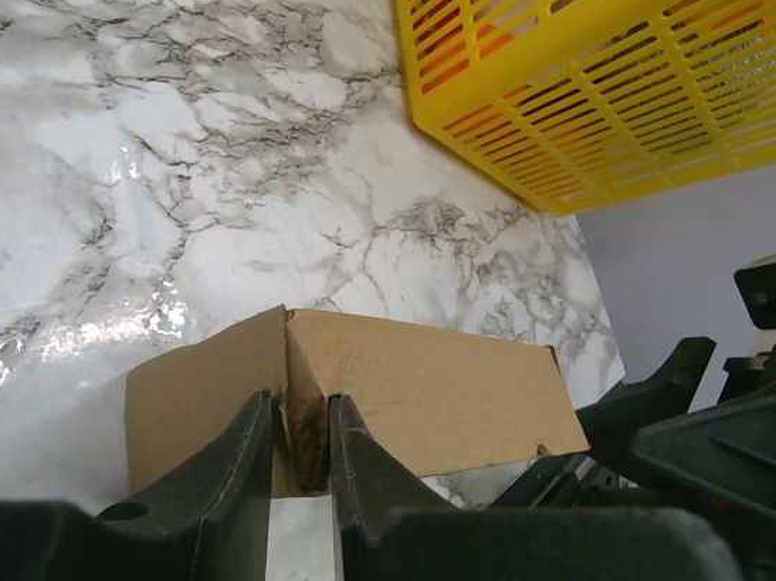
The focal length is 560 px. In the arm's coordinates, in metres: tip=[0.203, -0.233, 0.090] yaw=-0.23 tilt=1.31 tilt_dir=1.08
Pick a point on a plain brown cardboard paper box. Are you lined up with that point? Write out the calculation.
Plain brown cardboard paper box: at (450, 400)
Where the gripper would land, going straight down: (302, 409)
Offset right in the image ≈ 0.068 m
Offset up in the image ≈ 0.012 m
Image right, in the arm's axes = (cos(yaw), sin(yaw)) = (cos(-0.23), sin(-0.23)) = (0.974, -0.228)
Image up, in the arm's axes = (-sin(yaw), cos(yaw)) = (0.228, 0.974)
Move = offset right * image right + offset up * image up = 0.068 * (0.974, -0.228) + 0.012 * (0.228, 0.974) = (0.069, -0.004) m
Target = tip + move = (0.203, -0.233) + (0.069, -0.004) = (0.272, -0.237) m
Length of the move = sqrt(0.069^2 + (-0.004)^2) = 0.069 m
Lined up (within 0.02 m)? 0.069 >= 0.02, so no
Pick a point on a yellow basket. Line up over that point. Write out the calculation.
Yellow basket: at (588, 99)
Where the gripper would land, going straight down: (302, 409)
Offset right in the image ≈ 0.244 m
Offset up in the image ≈ 0.246 m
Image right, in the arm's axes = (cos(yaw), sin(yaw)) = (cos(-0.23), sin(-0.23)) = (0.974, -0.228)
Image up, in the arm's axes = (-sin(yaw), cos(yaw)) = (0.228, 0.974)
Move = offset right * image right + offset up * image up = 0.244 * (0.974, -0.228) + 0.246 * (0.228, 0.974) = (0.294, 0.184) m
Target = tip + move = (0.203, -0.233) + (0.294, 0.184) = (0.497, -0.049) m
Length of the move = sqrt(0.294^2 + 0.184^2) = 0.347 m
Lined up before the move (within 0.02 m)? 0.347 >= 0.02, so no
